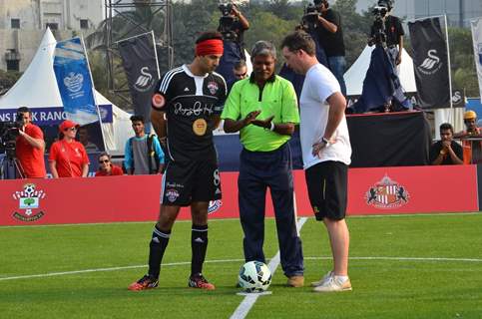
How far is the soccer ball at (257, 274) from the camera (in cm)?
1065.6
